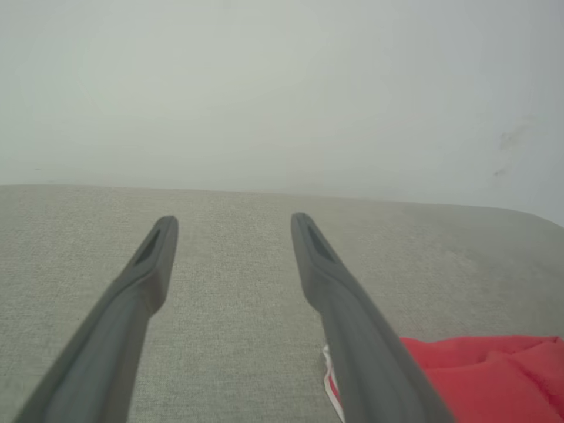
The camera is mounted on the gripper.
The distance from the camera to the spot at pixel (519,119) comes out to 0.740 m.
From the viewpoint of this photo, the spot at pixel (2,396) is 0.158 m away.
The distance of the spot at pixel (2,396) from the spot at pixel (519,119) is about 1.010 m.
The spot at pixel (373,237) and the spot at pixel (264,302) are 0.202 m apart.
